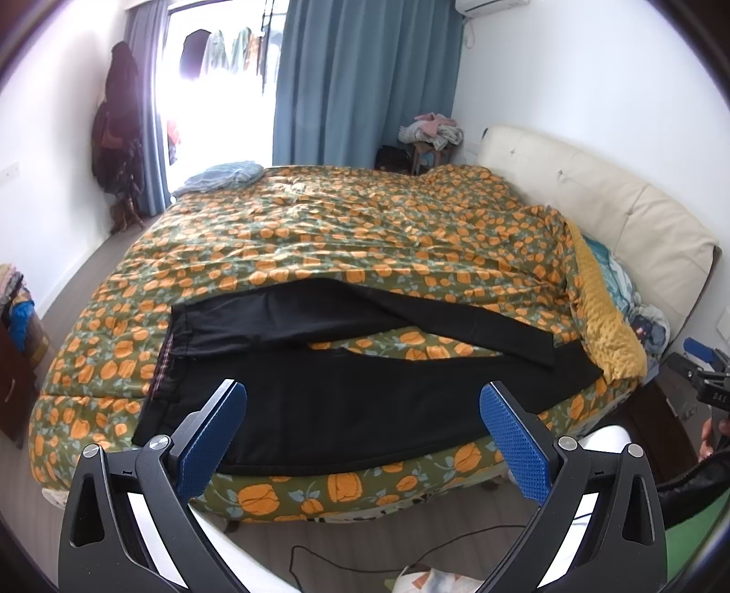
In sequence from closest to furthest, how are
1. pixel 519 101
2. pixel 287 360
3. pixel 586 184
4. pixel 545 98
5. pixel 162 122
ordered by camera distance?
pixel 287 360 → pixel 586 184 → pixel 545 98 → pixel 519 101 → pixel 162 122

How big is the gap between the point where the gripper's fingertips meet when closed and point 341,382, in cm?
32.9

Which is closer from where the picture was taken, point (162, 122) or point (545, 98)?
point (545, 98)

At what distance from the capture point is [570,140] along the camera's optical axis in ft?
3.397

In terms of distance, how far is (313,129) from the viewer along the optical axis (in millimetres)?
2137

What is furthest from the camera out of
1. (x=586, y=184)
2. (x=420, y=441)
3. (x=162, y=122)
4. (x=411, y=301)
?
(x=162, y=122)

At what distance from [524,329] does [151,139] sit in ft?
9.819

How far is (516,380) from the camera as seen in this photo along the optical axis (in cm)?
47.8

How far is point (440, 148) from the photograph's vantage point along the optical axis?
2124mm

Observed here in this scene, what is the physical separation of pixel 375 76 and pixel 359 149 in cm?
70.3

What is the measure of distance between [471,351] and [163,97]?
3.382 metres

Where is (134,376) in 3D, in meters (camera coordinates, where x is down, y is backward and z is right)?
(0.139, -0.386, -0.421)

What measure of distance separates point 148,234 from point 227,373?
818 mm

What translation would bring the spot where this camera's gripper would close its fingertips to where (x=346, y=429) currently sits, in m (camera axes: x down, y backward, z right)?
(0.149, -0.246, -0.020)

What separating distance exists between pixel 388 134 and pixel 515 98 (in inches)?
50.84

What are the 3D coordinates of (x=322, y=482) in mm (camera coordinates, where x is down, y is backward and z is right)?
(242, -320, -51)

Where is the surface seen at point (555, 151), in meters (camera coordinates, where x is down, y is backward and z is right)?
(-0.752, -1.012, 0.979)

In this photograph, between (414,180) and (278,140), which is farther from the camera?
(278,140)

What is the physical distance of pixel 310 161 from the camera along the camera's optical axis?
91.68 inches

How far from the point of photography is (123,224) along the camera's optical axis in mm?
1844

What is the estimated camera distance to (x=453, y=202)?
4.232 ft

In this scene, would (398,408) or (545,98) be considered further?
(545,98)

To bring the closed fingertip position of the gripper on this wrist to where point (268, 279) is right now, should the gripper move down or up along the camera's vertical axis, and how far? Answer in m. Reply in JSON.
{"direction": "up", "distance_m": 0.087}

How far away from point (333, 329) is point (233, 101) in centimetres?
300.4

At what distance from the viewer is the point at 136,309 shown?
1.728ft

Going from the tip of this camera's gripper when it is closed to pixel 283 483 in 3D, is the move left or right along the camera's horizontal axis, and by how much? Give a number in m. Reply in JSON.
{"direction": "left", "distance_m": 0.102}

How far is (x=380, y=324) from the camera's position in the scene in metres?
0.576
